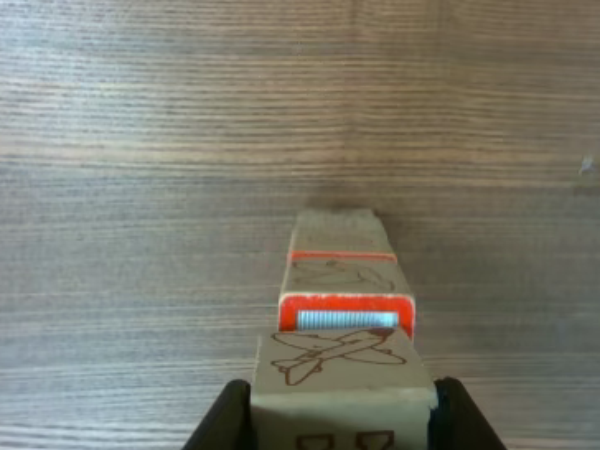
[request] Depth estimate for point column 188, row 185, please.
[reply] Maybe 23cm.
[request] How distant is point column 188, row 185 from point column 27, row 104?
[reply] I get 7cm.
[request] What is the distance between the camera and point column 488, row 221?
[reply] Looks like 23cm.
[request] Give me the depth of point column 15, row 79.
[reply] Depth: 23cm.
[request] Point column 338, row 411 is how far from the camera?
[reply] 9cm.
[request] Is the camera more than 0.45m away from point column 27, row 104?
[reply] No
